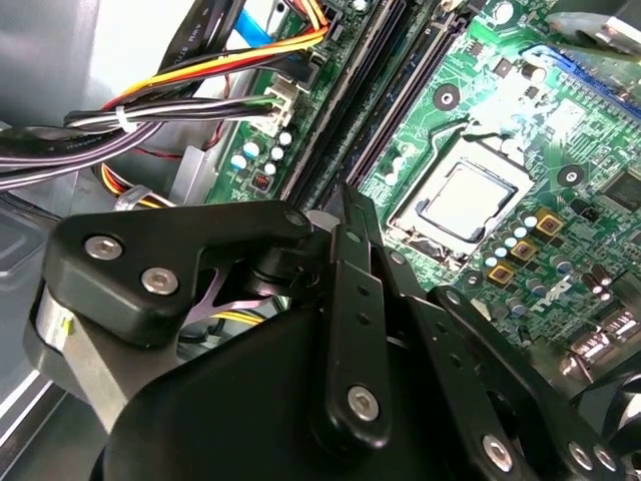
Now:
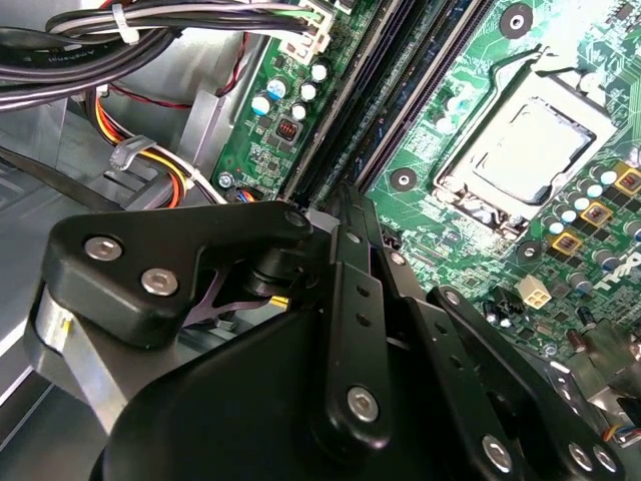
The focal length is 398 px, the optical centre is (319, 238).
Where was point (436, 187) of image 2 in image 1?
[388, 227]
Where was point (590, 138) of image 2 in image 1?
[513, 190]
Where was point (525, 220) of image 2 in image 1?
[465, 255]
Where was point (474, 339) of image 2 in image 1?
on the gripper
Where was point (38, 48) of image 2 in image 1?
[58, 138]
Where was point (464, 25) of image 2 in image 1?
[404, 100]
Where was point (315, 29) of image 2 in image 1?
[279, 110]
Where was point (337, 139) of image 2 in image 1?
[303, 188]
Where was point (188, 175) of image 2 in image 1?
hidden
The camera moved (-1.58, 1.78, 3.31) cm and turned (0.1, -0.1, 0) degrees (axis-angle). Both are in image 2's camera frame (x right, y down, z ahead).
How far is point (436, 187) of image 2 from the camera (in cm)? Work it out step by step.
In image 1: (388, 227)
Lens distortion: small
With the camera's turn undone = (388, 227) rotated by (-0.1, 0.1, 0) degrees = (389, 228)
Shift in x = 389 − 436 = -47 px
Pixels from centre = 389 − 319 = 70 px
Depth = (focal length × move right − pixels from centre × move ahead) ÷ shift = (398 × (-1.58) − 70 × 3.31) ÷ (-47) = (-628.84 − 231.7) ÷ (-47) = -860.54 ÷ (-47) = 18.3 cm
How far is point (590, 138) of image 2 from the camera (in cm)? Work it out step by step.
In image 1: (513, 190)
Lens distortion: small
With the camera's turn undone = (513, 190) rotated by (-0.1, 0.1, 0) degrees = (514, 191)
Shift in x = 514 − 590 = -76 px
Pixels from centre = 514 − 319 = 195 px
Depth = (focal length × move right − pixels from centre × move ahead) ÷ shift = (398 × (-1.58) − 195 × 3.31) ÷ (-76) = (-628.84 − 645.45) ÷ (-76) = -1274.29 ÷ (-76) = 16.8 cm
